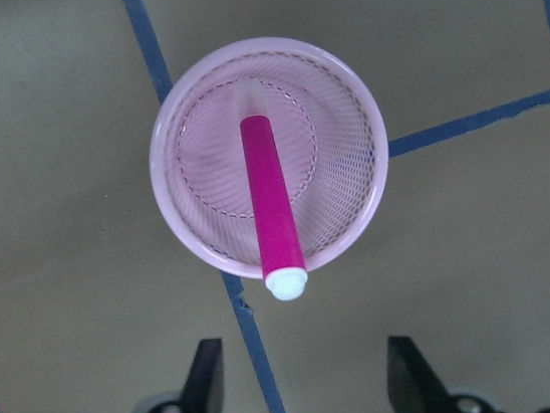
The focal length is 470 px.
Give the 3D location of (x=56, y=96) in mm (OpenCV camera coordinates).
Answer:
(-117, -59, 248)

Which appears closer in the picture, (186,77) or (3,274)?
(186,77)

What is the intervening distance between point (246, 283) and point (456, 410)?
0.18m

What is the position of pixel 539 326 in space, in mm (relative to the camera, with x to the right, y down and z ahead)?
(182, 82, 325)

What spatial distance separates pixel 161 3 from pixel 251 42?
110mm

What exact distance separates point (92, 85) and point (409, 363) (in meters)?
0.21

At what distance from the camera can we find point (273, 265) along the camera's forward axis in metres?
0.17

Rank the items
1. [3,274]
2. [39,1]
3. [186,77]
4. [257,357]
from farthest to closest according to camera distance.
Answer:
[257,357], [3,274], [39,1], [186,77]

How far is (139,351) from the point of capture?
281 millimetres

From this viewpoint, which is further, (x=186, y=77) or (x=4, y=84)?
(x=4, y=84)

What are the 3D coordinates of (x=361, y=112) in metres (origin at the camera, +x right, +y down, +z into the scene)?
(0.034, -0.037, 0.181)

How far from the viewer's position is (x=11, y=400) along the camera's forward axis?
27.4cm

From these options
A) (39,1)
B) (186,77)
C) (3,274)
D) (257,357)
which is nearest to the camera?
(186,77)

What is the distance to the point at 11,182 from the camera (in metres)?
0.25

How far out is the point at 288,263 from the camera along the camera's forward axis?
165 mm

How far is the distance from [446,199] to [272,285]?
0.565 feet

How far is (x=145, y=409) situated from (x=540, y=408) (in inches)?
10.81

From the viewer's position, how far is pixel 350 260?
0.961 ft

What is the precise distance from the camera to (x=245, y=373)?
295mm

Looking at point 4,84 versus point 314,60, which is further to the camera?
point 4,84

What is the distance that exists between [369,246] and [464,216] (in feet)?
0.21

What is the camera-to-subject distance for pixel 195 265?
0.910 ft

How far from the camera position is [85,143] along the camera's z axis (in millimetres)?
255
